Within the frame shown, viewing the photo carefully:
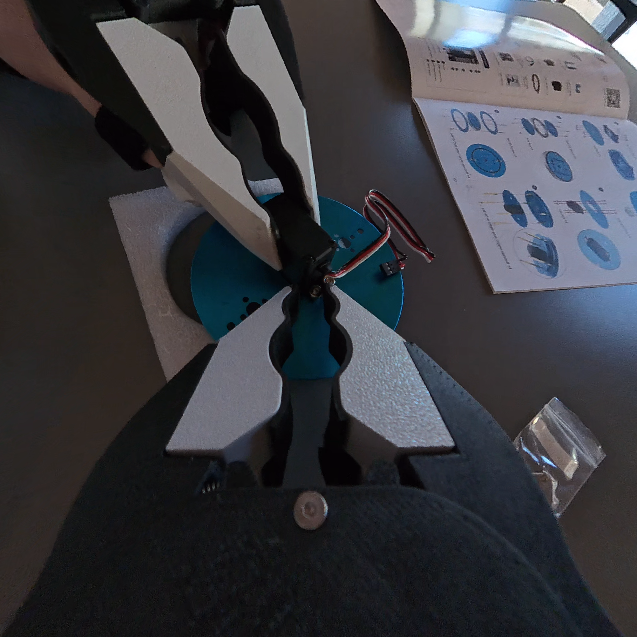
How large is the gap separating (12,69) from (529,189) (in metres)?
0.405

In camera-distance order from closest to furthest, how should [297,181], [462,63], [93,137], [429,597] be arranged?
[429,597]
[297,181]
[93,137]
[462,63]

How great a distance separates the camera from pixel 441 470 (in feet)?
0.200

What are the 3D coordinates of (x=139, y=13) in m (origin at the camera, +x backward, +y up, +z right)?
(-0.097, 0.108, -0.064)

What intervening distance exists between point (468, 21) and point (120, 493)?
52.3cm

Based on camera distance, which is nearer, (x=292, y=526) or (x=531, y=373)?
(x=292, y=526)

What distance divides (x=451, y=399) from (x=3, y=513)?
172 mm

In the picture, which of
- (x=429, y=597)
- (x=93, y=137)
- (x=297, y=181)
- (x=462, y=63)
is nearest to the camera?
(x=429, y=597)

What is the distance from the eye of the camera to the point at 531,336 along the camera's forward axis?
0.194 m

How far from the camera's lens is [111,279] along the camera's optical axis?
152 mm

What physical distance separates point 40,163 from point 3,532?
193 mm

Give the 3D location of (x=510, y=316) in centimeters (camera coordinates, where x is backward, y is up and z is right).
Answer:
(-19.7, 0.2, 13.3)

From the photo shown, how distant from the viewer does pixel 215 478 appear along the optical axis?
0.204 ft

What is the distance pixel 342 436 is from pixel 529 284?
0.211 m

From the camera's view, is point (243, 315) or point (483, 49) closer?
point (243, 315)

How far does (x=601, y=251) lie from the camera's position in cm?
24.1

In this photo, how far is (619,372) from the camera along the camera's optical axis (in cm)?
19.8

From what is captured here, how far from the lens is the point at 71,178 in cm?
16.9

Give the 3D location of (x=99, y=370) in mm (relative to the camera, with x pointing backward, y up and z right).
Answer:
(-136, -25, -106)

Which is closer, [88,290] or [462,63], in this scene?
[88,290]

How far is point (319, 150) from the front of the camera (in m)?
0.219

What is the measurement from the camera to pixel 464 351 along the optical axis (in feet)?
0.590

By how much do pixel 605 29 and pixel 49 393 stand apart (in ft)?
8.396
